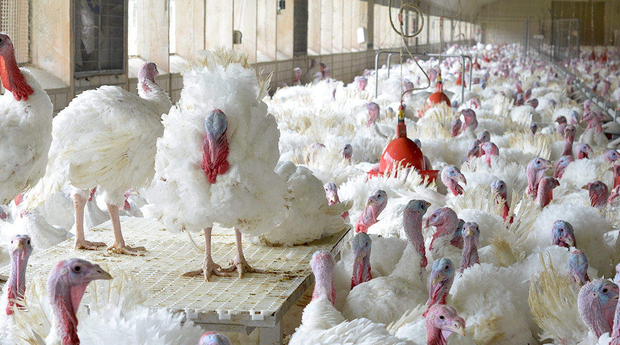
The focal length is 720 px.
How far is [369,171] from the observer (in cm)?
638

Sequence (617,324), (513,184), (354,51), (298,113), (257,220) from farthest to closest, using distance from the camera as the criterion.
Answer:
(354,51) → (298,113) → (513,184) → (257,220) → (617,324)

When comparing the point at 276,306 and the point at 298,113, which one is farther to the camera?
the point at 298,113

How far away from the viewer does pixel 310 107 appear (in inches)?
411

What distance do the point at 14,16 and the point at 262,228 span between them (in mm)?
4999

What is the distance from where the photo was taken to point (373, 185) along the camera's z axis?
564 cm

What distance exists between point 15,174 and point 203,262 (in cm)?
98

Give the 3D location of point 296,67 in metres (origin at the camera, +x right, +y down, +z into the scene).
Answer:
(-0.31, -2.45, 16.70)

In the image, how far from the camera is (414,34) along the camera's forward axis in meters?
5.32

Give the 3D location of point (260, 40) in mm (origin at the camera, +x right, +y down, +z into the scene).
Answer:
(-1055, -2783, 15105)

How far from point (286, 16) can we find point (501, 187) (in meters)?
11.0

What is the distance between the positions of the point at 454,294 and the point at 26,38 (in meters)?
5.73

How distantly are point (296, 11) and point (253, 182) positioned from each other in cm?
1366

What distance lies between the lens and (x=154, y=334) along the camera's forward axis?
8.38 ft

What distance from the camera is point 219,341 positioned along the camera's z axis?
2490mm

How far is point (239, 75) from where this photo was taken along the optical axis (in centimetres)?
328

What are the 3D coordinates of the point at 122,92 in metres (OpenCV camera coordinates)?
(-1.01, -0.43, 3.88)

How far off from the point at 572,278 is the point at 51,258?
2.68 m

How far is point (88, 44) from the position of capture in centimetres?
808

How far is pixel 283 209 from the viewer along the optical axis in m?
3.57

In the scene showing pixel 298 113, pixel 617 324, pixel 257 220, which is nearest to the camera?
pixel 617 324

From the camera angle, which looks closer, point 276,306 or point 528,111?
point 276,306
